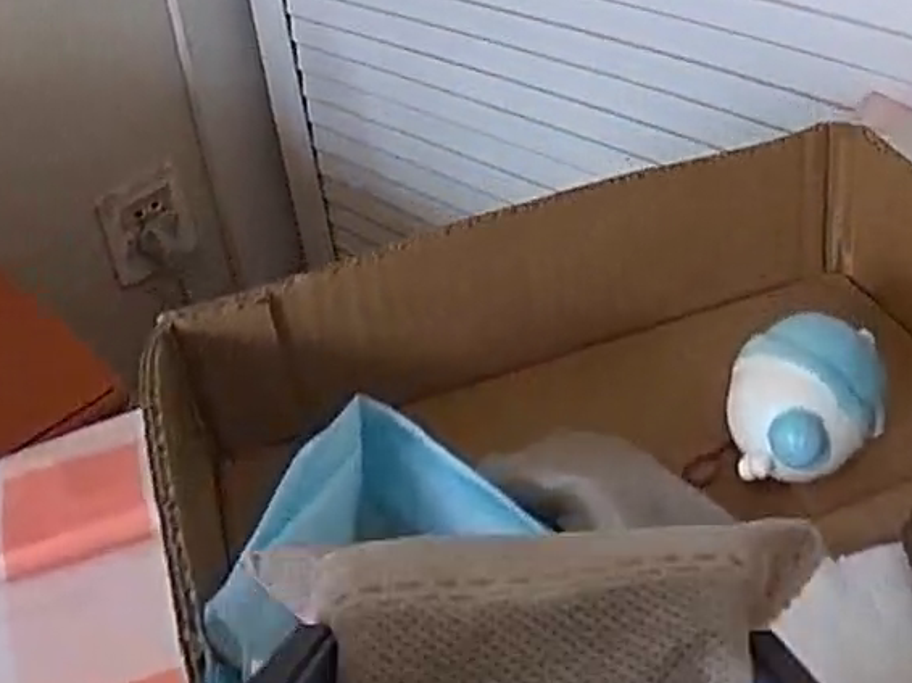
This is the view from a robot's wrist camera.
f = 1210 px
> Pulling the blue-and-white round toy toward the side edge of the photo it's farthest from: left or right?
left
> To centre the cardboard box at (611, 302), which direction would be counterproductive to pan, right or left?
left
